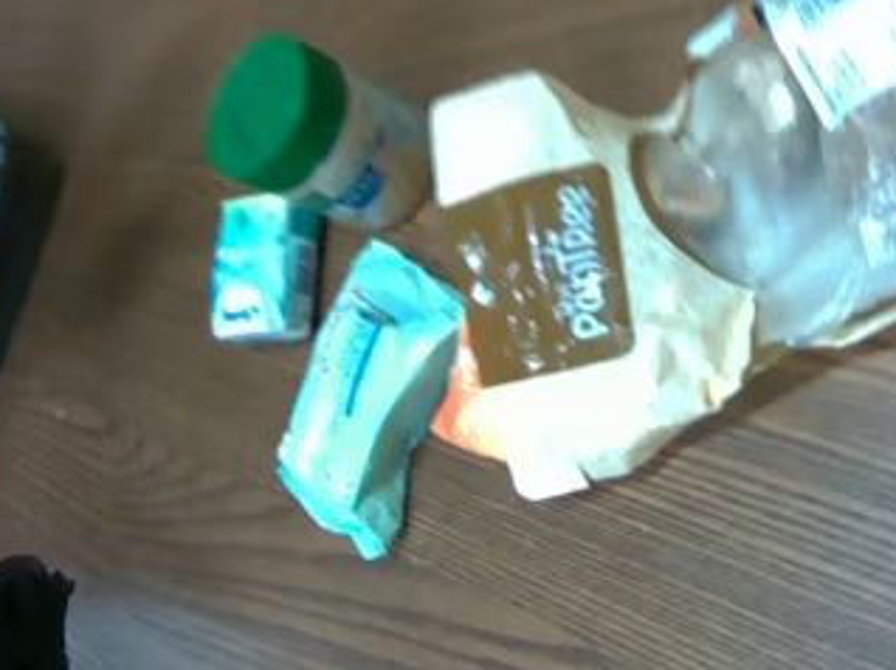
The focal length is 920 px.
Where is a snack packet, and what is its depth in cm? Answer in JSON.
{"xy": [373, 387], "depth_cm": 37.5}
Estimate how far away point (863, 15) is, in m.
0.267
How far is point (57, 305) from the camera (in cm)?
62.3
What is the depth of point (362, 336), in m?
0.382
